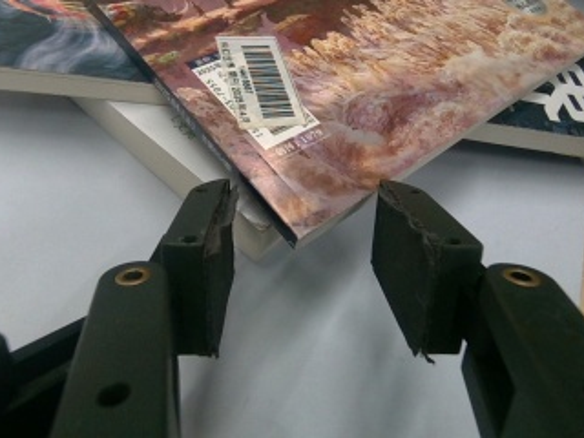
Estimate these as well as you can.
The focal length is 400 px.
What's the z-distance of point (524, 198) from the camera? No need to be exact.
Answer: 15 cm
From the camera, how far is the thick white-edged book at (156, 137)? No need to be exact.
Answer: 11 cm
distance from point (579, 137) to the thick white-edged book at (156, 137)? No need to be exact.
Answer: 15 cm
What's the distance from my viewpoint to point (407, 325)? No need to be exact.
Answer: 8 cm
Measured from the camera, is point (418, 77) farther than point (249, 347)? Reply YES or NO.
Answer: YES
